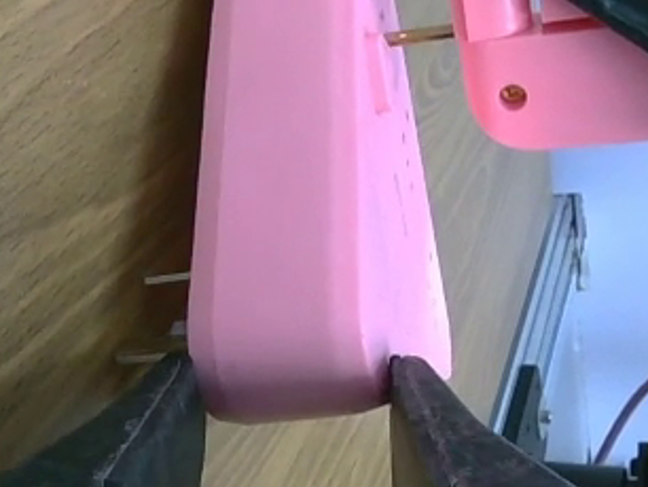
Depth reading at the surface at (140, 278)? 0.163 meters
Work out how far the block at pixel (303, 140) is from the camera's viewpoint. 0.150 meters
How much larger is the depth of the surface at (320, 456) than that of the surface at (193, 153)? 0.058 meters
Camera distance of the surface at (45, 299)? 0.139 meters
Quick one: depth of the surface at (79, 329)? 0.146 meters
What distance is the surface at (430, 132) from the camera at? 0.342 meters
